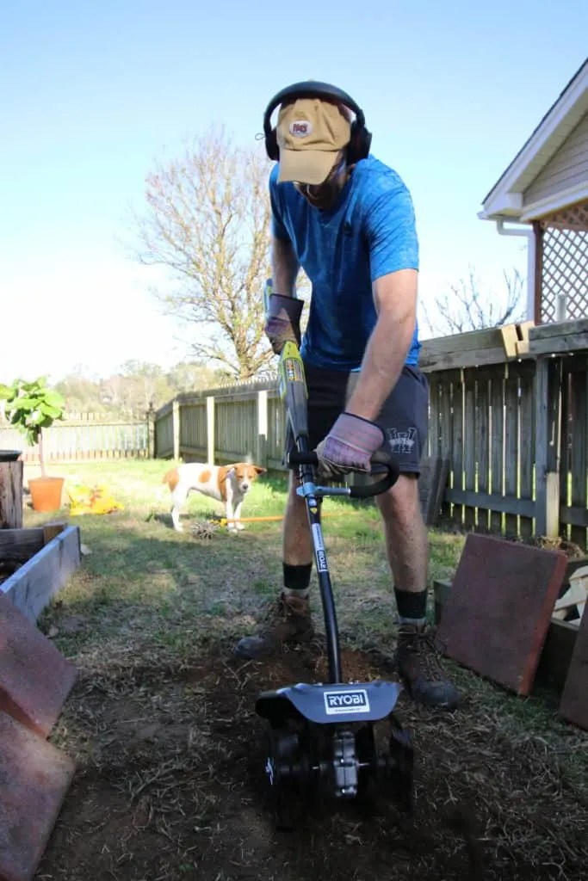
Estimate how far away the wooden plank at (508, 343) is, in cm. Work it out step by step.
Edges: (507, 324), (513, 358)
Real span ≈ 25.4 cm
Span in the image = sqrt((513 - 507)^2 + (358 - 324)^2) = 35 px
Focal length ≈ 680 px
Distance = focal length * real span / span in the image = 680 * 25.4 / 35 = 493.5 cm
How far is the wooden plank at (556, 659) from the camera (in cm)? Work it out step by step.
Edges: (566, 622), (547, 693)
Real span ≈ 25.6 cm
Span in the image = sqrt((566 - 547)^2 + (693 - 622)^2) = 73 px
Distance = focal length * real span / span in the image = 680 * 25.6 / 73 = 238.5 cm
